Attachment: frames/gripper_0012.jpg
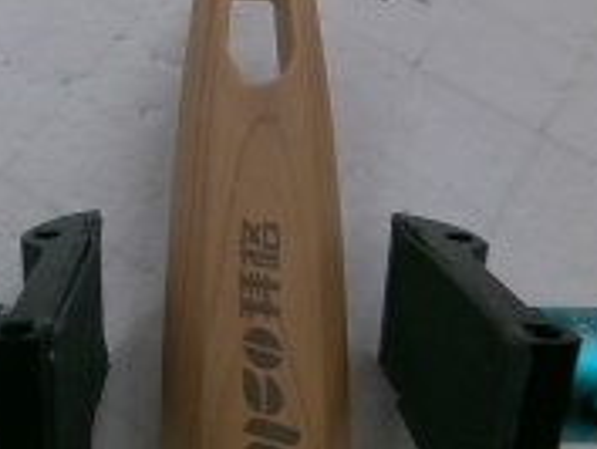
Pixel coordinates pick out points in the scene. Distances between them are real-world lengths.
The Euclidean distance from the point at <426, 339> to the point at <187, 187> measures 3.5 cm.
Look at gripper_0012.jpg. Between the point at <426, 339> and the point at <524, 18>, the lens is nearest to the point at <426, 339>.
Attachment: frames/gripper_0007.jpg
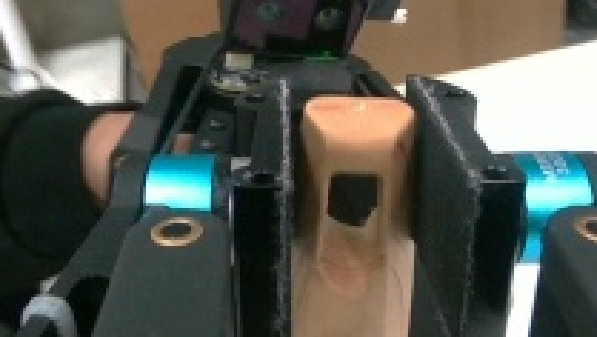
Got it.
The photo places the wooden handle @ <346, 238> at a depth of 9.9 cm.
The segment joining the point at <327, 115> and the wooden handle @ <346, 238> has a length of 2.0 cm.
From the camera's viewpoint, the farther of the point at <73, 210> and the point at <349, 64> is the point at <73, 210>.
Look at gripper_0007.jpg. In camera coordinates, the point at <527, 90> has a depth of 57.7 cm.
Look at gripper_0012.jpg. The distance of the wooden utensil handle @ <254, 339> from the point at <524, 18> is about 9.0 cm.
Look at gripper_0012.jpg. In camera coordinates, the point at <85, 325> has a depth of 7.9 cm.
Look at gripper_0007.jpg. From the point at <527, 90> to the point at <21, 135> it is 44.7 cm.
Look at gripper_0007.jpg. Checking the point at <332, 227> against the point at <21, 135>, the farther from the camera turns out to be the point at <21, 135>.
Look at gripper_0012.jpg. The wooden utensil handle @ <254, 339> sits 8.8 cm from the camera.
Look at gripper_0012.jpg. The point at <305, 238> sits 9.4 cm from the camera.
